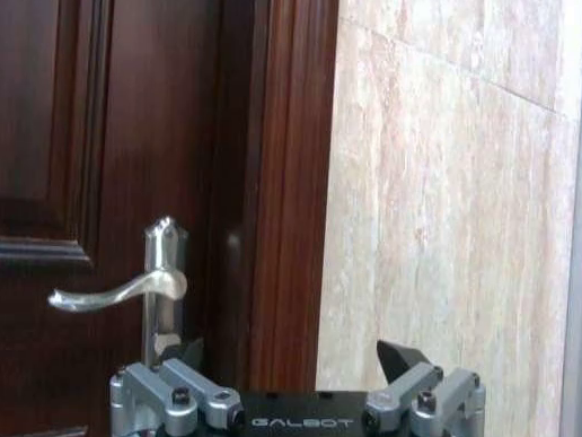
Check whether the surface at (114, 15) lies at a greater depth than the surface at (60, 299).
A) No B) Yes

B) Yes

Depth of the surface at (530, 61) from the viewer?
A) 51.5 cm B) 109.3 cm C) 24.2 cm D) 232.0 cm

A) 51.5 cm

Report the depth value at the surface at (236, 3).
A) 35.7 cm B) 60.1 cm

A) 35.7 cm

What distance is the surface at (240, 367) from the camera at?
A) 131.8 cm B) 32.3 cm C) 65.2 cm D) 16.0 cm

B) 32.3 cm

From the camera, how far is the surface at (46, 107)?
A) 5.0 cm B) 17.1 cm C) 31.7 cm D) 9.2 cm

C) 31.7 cm

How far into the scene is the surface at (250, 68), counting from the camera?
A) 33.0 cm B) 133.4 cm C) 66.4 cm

A) 33.0 cm

